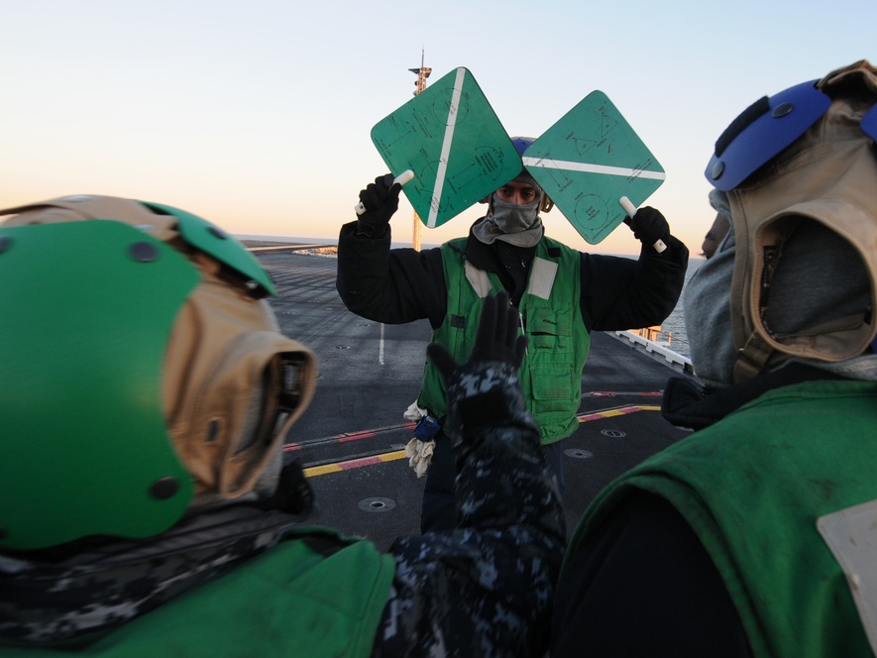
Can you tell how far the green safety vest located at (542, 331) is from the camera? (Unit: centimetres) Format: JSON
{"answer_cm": 153}
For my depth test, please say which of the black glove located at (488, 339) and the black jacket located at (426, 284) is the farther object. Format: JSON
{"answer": "black jacket"}
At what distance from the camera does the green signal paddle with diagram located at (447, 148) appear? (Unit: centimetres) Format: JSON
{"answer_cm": 150}
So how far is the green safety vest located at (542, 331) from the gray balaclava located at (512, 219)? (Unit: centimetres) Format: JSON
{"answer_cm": 30}
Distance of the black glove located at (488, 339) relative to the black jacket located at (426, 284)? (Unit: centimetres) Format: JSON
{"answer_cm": 45}
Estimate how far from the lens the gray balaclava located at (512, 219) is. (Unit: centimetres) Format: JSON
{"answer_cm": 159}
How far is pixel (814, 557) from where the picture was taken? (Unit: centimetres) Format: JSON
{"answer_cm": 61}
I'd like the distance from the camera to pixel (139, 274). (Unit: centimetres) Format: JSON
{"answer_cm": 71}
